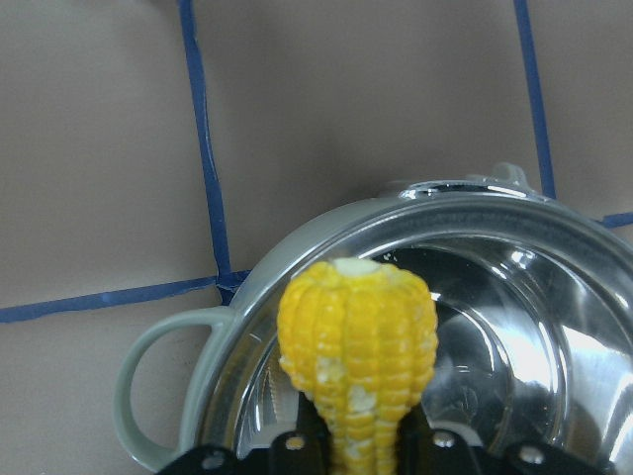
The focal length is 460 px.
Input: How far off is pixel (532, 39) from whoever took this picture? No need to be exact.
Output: It's about 0.34 meters away.
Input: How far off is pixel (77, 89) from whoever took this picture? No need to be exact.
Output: It's about 0.30 meters away.
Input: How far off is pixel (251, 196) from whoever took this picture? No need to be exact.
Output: It's about 0.32 meters away.
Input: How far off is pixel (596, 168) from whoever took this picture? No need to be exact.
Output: It's about 0.34 meters away.
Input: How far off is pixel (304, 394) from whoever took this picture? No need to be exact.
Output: It's about 0.13 meters away.
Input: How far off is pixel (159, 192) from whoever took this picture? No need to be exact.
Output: It's about 0.31 meters away.
